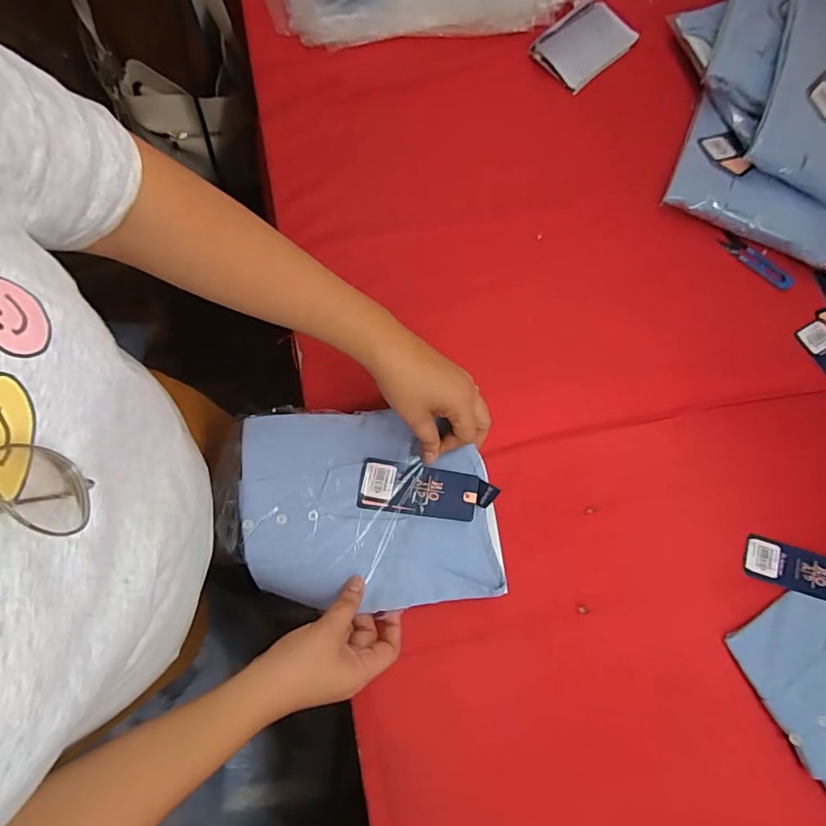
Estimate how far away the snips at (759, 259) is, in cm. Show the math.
Edge pixels: (722, 235), (792, 285)
Real size ≈ 11.0 cm
Size in pixels = √((792 - 722)² + (285 - 235)²) = 86 px
Focal length ≈ 480 px
Distance from the camera = focal length × real size / size in pixels = 480 × 11.0 / 86 = 61.4 cm
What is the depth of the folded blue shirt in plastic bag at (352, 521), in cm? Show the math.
Edge pixels: (213, 511), (495, 512)
Real size ≈ 28.8 cm
Size in pixels = √((495 - 213)² + (512 - 511)²) = 282 px
Distance from the camera = focal length × real size / size in pixels = 480 × 28.8 / 282 = 49.0 cm
